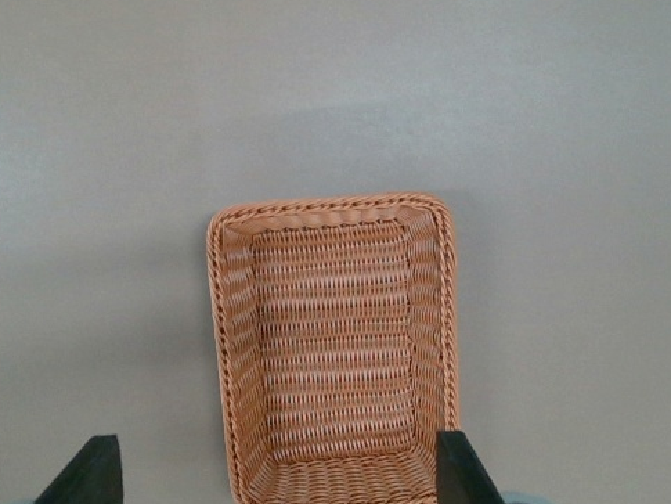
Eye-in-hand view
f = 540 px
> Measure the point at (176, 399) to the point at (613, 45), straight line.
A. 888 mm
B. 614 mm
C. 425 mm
B. 614 mm
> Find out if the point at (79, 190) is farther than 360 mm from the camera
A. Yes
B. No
A. Yes
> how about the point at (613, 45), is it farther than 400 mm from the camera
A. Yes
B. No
A. Yes
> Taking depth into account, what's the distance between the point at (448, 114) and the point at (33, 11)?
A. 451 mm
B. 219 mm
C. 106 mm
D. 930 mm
A. 451 mm
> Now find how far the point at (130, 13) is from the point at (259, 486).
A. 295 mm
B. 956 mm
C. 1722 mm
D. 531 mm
D. 531 mm
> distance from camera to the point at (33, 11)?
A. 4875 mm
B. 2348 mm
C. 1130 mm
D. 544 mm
D. 544 mm
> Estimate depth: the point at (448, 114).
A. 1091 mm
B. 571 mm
B. 571 mm
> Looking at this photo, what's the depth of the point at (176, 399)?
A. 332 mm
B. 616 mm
B. 616 mm
